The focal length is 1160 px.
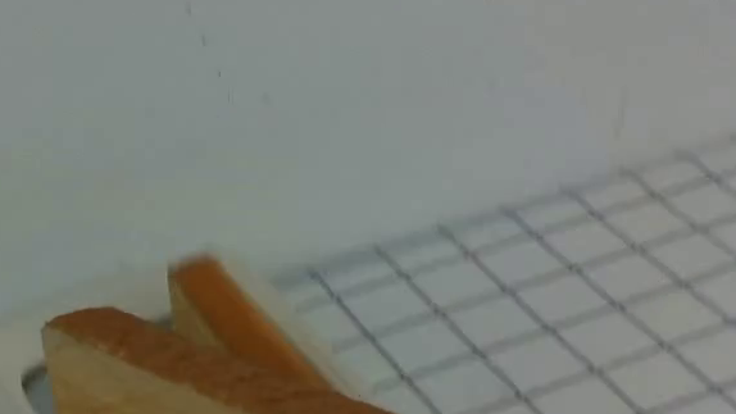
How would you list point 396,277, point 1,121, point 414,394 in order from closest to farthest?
1. point 1,121
2. point 414,394
3. point 396,277

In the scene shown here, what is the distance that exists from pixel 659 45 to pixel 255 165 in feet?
0.940

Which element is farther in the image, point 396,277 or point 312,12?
point 396,277

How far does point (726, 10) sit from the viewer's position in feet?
2.624

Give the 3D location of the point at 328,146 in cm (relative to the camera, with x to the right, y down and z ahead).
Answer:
(-2.3, -3.5, 68.2)

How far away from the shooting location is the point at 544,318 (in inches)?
27.50

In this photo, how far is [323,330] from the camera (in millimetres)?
677

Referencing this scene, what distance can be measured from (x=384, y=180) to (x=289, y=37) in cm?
13.2

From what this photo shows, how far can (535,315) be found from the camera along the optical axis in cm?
70.0

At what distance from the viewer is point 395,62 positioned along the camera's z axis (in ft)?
2.214

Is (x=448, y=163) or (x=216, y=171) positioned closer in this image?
(x=216, y=171)

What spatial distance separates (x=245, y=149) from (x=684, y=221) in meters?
0.306

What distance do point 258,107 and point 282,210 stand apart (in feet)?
0.253

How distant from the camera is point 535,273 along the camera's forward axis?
0.733 m

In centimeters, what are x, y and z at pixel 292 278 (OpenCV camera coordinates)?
(-4.6, 4.4, 71.3)

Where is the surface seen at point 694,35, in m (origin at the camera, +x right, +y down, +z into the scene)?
(0.207, -0.109, 0.798)

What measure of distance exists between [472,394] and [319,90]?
188mm

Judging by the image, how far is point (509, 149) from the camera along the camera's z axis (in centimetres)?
76.5

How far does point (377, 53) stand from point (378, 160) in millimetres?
74

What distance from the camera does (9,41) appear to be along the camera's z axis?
21.19 inches

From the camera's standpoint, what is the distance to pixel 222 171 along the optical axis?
65.1 cm

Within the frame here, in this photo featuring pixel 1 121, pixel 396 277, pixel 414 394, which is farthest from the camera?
pixel 396 277

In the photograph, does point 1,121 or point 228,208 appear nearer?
point 1,121
